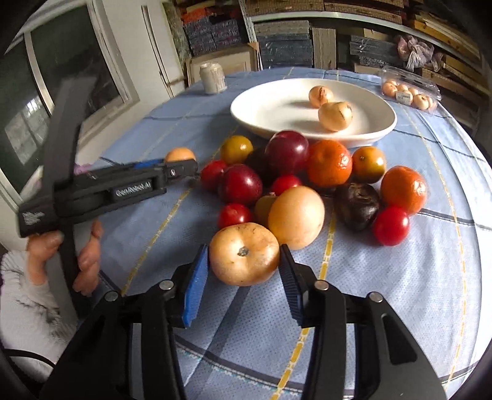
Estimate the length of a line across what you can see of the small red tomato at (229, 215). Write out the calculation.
Actual span ≈ 2.5 cm
Opposite edges: (218, 218), (250, 210)
Apparent span = sqrt((250 - 218)^2 + (218 - 210)^2) = 33 px
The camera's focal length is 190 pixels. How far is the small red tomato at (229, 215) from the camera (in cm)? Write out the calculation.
Depth = focal length * actual span / apparent span = 190 * 2.5 / 33 = 14.4 cm
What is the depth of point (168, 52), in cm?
110.7
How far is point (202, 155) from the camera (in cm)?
25.3
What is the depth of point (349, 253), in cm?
12.6
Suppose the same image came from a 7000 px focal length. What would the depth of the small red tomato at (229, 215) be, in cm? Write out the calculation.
Depth = focal length * actual span / apparent span = 7000 * 2.5 / 33 = 530.3 cm
